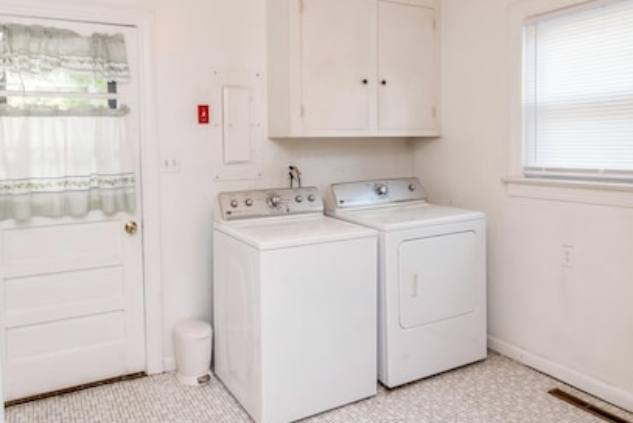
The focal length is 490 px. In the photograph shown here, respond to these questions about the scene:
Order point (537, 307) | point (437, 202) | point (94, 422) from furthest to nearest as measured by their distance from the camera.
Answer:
point (437, 202) → point (537, 307) → point (94, 422)

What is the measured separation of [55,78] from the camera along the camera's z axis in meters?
2.52

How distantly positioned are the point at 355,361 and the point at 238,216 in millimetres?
1018

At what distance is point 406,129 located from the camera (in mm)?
3317

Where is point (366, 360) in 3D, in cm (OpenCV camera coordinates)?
(26, 78, 269)

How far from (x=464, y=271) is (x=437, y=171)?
869 mm

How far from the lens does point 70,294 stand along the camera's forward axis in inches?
107

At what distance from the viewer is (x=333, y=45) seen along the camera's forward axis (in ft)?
9.67

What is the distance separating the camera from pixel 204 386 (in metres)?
2.86

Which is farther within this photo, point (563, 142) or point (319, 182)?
point (319, 182)

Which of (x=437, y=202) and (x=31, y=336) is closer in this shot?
(x=31, y=336)

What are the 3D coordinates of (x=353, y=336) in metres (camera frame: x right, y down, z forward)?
(0.19, 0.65, 2.63)

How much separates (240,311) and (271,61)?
1.56 meters

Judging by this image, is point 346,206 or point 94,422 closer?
point 94,422

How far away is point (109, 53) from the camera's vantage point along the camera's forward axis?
264 centimetres

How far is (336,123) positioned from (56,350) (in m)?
2.06

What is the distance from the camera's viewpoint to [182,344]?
9.38 feet

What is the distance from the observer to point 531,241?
296cm

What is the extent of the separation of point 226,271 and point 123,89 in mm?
1196

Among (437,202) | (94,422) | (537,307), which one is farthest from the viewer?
(437,202)

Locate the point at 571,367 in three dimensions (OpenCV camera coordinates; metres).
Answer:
(1.40, 0.85, 2.83)

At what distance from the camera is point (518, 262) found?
305 cm

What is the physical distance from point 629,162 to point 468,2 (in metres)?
1.43
